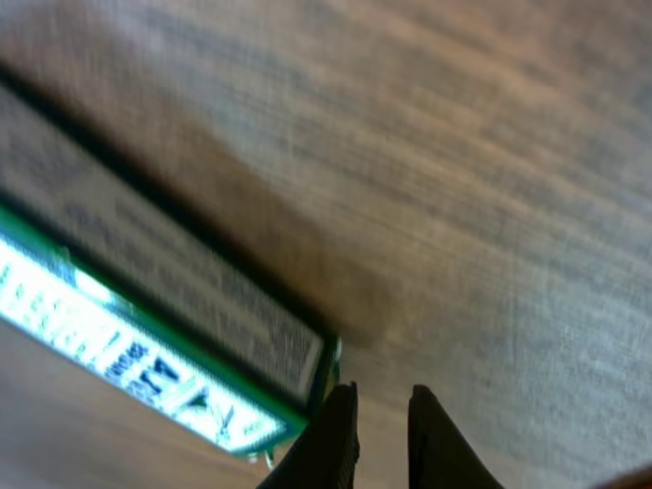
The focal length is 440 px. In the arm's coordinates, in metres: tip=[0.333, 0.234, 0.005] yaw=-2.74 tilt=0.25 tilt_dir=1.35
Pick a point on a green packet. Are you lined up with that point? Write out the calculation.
Green packet: at (88, 260)
Spot straight below the gripper: (391, 345)
Offset right in the image: about -0.048 m
Offset up in the image: about 0.038 m
Image right, in the arm's axes = (cos(yaw), sin(yaw)) = (cos(-2.74), sin(-2.74)) = (-0.920, -0.391)
Image up, in the arm's axes = (-sin(yaw), cos(yaw)) = (0.391, -0.920)
Move = offset right * image right + offset up * image up = -0.048 * (-0.920, -0.391) + 0.038 * (0.391, -0.920) = (0.059, -0.016) m
Target = tip + move = (0.333, 0.234) + (0.059, -0.016) = (0.392, 0.218) m
Distance to move = sqrt(0.059^2 + (-0.016)^2) = 0.061 m
Lined up (within 0.02 m)? 0.061 >= 0.02, so no
